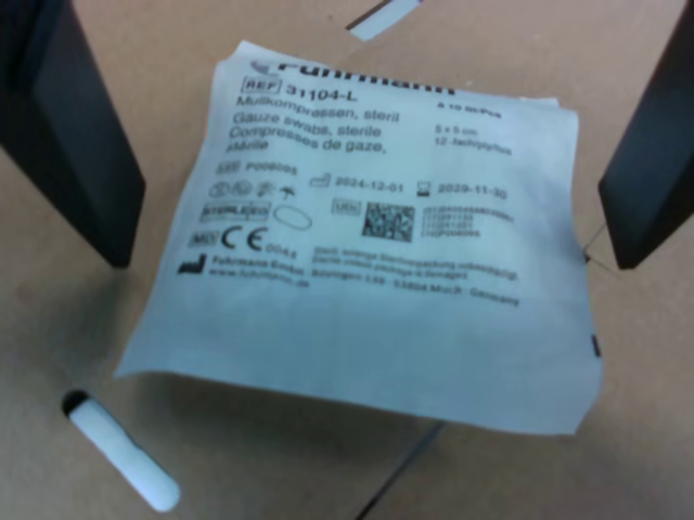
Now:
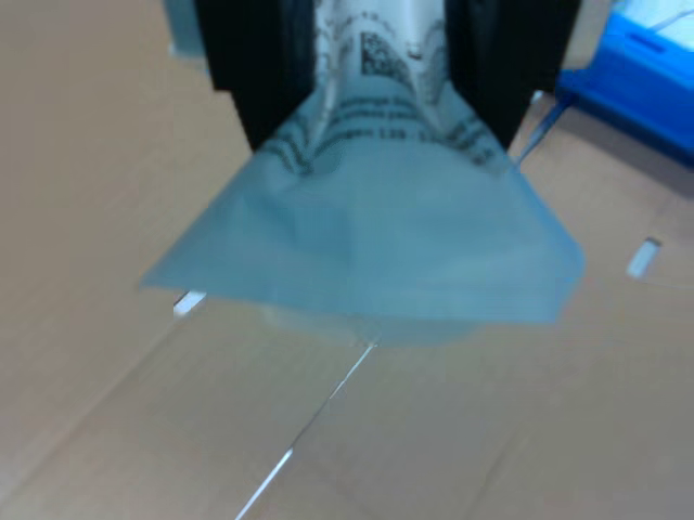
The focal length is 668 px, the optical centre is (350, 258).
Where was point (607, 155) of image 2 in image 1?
out of view
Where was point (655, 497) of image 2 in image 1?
out of view
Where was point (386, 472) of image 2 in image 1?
out of view
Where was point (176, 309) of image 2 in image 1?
[357, 30]
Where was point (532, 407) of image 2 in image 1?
out of view
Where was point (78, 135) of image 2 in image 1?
out of view
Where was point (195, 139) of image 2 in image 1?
out of view
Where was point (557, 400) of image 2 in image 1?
out of view
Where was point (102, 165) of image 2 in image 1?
out of view
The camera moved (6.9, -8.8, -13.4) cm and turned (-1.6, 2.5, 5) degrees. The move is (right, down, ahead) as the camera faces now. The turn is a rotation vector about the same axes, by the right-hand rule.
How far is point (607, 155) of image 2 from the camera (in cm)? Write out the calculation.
Same point in image 1: out of view, so can't triangulate
Depth by eye ≈ 37.9 cm
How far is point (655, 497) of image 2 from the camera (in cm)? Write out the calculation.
Same point in image 1: out of view, so can't triangulate
Depth by eye ≈ 28.3 cm
